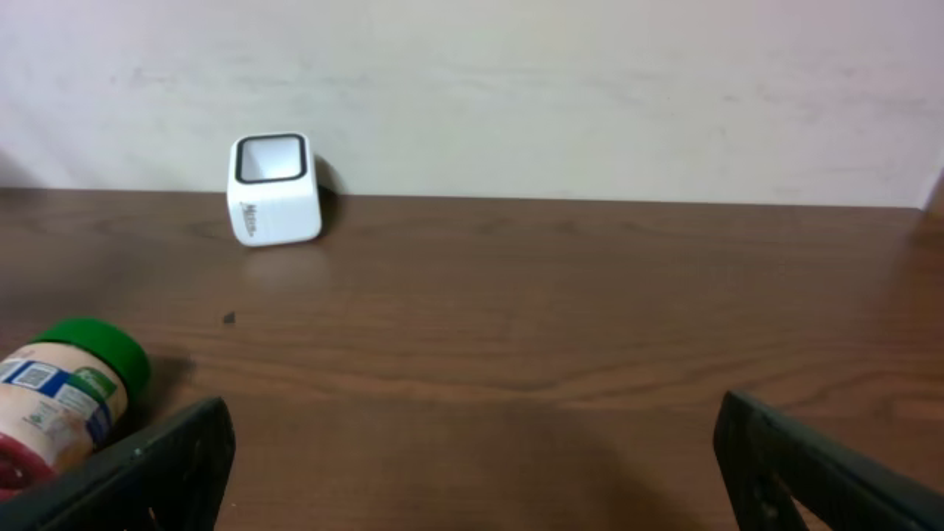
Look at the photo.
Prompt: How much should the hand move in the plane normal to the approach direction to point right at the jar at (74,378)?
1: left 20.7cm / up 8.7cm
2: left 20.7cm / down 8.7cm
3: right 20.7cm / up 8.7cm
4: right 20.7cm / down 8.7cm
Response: 2

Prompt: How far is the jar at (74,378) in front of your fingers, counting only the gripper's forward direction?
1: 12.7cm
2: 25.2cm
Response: 1

